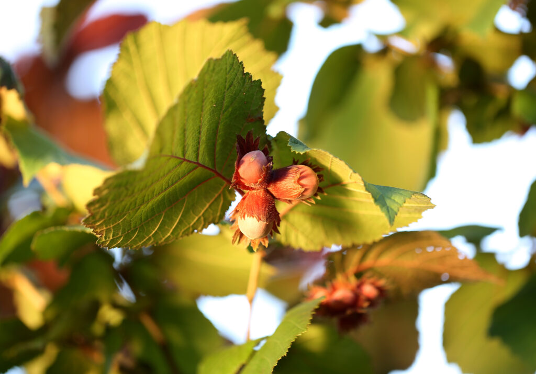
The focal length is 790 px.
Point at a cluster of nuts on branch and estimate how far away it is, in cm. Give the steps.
Location: (266, 190)
Edges: (247, 244), (267, 147)
Apparent size = √((267 - 247)² + (244 - 147)²) = 99 px
Actual size ≈ 3.9 cm
Depth = focal length · actual size / apparent size = 790 · 3.9 / 99 = 31.1 cm
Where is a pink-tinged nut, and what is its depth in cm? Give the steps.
Location: (293, 182)
Edges: (268, 185), (318, 180)
Apparent size = √((318 - 268)² + (185 - 180)²) = 50 px
Actual size ≈ 2.0 cm
Depth = focal length · actual size / apparent size = 790 · 2.0 / 50 = 31.6 cm
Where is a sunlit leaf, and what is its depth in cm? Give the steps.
Location: (183, 163)
Edges: (117, 246), (249, 75)
Apparent size = √((249 - 117)² + (246 - 75)²) = 216 px
Actual size ≈ 8.5 cm
Depth = focal length · actual size / apparent size = 790 · 8.5 / 216 = 31.1 cm
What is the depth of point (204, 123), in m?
0.311
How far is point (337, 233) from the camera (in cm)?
36.5
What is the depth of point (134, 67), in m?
0.423
